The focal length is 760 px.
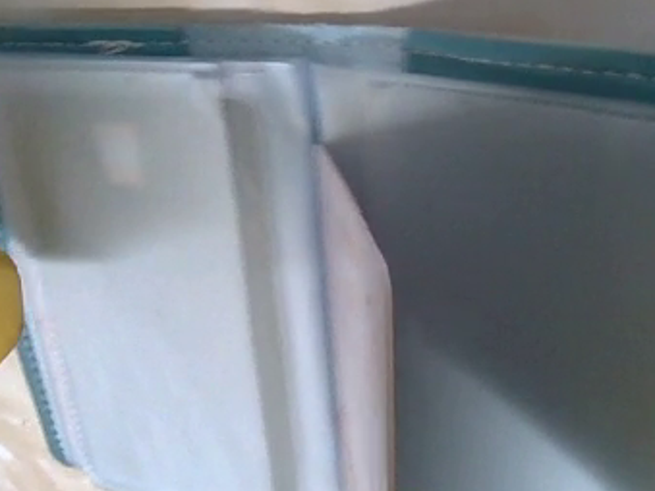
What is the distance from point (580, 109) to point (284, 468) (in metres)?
0.093

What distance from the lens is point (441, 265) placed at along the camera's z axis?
0.121m

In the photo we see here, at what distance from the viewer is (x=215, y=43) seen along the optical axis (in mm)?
128

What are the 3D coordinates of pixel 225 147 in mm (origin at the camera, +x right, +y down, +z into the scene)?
(-17, -17, 132)

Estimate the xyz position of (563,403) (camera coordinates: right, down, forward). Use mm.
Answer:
(38, 26, 120)

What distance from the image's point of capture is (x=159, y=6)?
132 millimetres

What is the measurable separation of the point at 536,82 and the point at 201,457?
107 millimetres

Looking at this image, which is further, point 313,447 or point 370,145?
point 313,447

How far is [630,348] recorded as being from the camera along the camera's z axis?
0.112m

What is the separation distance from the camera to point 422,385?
0.131 meters

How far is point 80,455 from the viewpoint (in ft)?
0.615

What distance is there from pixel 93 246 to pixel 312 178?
0.052 metres

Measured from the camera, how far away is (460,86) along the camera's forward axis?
11.1 centimetres

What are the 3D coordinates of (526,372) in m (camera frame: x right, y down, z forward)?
(0.032, 0.021, 0.121)

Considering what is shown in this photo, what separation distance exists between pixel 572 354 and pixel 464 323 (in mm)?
18

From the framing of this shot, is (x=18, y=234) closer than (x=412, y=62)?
No

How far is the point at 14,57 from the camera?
0.484 feet

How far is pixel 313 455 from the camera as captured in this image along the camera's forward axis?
15.1 centimetres

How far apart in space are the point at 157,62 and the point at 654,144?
81 millimetres

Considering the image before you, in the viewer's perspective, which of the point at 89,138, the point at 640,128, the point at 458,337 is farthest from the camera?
the point at 89,138

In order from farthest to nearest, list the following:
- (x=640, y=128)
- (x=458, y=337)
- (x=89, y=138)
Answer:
(x=89, y=138) → (x=458, y=337) → (x=640, y=128)

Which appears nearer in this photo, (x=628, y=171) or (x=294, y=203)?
(x=628, y=171)

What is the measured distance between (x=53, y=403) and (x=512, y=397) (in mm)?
113
